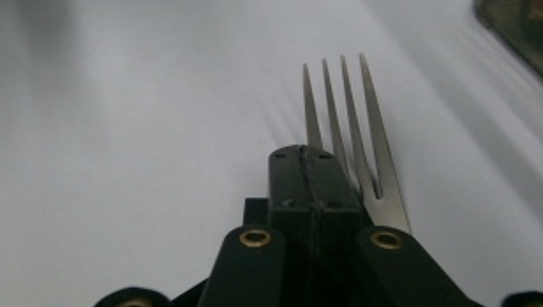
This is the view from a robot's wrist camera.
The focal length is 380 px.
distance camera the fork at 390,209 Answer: 10.4 cm or so.
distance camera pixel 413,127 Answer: 12.3 cm or so.
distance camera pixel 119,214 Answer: 11.8 cm or so.
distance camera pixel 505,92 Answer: 12.6 cm or so.
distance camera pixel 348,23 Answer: 14.7 cm or so.
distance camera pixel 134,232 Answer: 11.5 cm or so.
